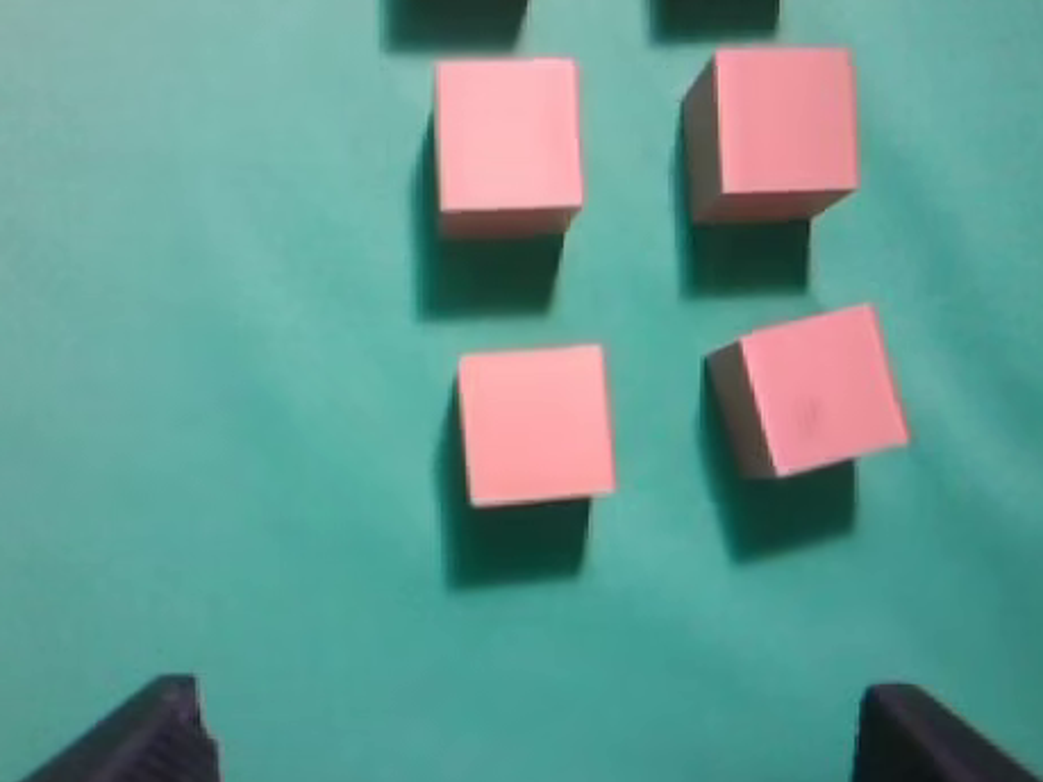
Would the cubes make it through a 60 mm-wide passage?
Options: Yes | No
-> Yes
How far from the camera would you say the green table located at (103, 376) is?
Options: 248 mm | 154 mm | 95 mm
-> 248 mm
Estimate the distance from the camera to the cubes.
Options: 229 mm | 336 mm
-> 229 mm
